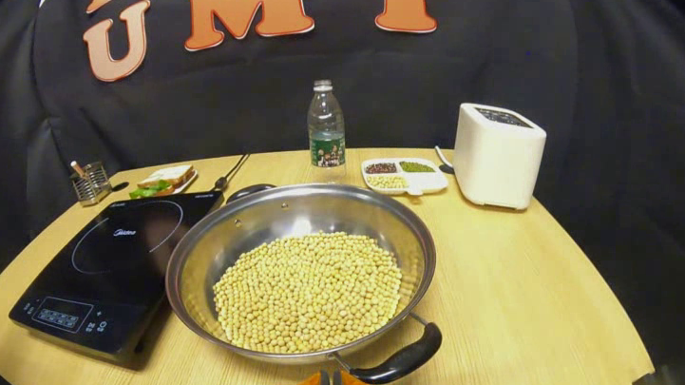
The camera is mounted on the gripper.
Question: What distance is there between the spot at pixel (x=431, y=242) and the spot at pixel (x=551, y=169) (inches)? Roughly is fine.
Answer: ~31 in

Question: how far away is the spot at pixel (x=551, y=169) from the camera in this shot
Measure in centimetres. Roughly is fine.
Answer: ~79 cm

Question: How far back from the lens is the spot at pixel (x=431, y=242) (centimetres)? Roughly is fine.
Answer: ~27 cm

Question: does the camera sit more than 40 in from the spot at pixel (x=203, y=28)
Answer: No

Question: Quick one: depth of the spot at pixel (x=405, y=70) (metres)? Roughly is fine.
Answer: ~0.77 m

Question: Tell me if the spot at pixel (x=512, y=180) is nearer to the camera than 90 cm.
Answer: Yes

